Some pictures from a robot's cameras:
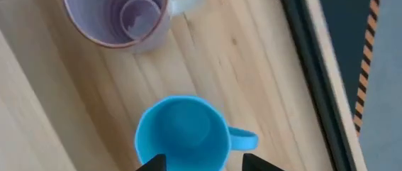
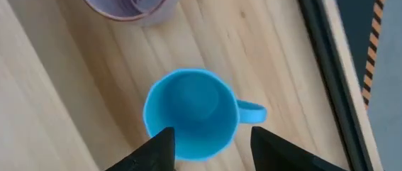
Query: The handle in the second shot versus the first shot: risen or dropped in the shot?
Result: risen
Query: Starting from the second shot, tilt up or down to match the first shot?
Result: up
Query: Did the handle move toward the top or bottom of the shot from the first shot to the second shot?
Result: top
